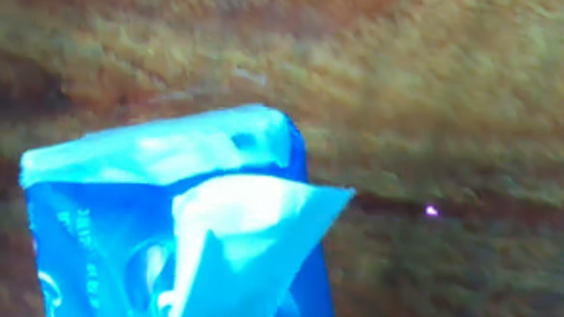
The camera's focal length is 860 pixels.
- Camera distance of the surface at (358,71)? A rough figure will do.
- 44 cm
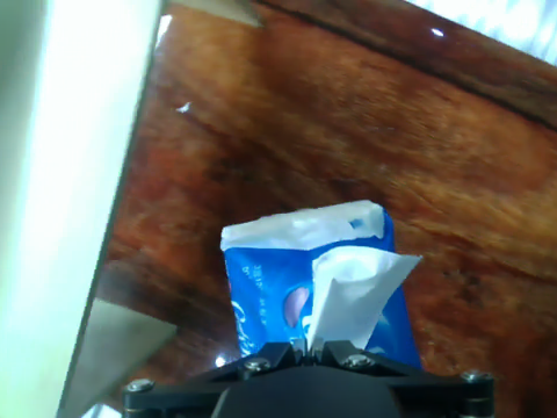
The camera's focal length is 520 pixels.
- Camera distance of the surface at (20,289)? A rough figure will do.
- 40 cm
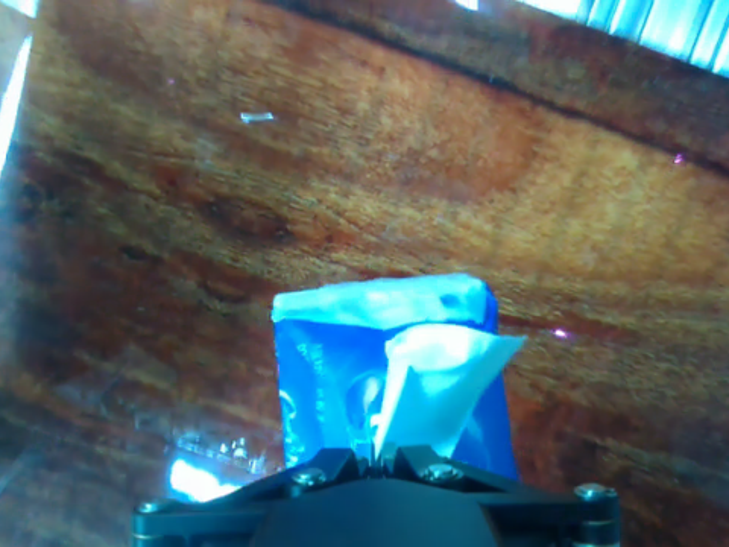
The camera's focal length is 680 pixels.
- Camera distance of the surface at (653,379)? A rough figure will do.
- 52 cm
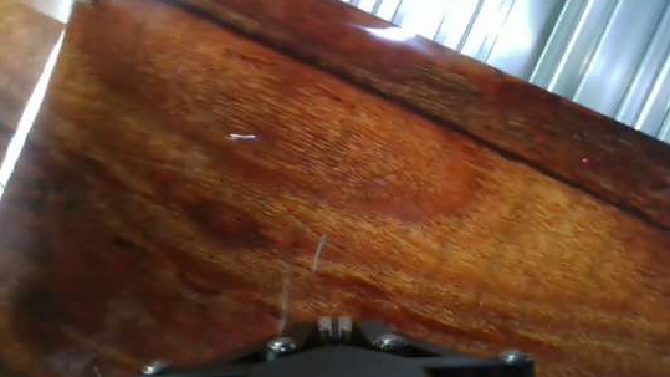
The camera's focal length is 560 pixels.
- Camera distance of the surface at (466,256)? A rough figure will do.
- 48 cm
